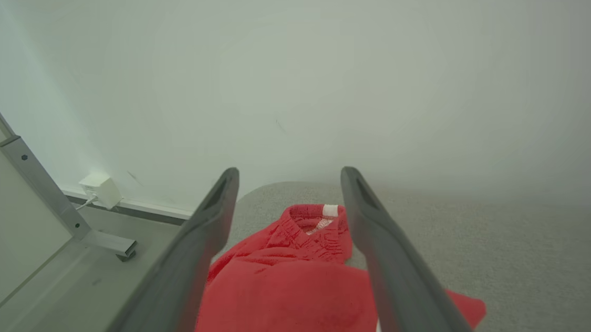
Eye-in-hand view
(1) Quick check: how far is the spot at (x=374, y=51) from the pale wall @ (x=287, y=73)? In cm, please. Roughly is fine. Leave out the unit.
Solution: 13
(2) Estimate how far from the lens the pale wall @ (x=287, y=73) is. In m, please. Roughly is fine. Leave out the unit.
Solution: 0.41
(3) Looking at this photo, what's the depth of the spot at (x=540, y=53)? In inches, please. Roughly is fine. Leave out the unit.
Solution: 12
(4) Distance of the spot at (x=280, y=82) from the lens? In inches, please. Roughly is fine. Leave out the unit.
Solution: 17
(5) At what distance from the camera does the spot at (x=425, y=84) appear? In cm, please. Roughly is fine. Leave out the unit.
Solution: 37
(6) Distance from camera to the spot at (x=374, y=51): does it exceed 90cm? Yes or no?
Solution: no
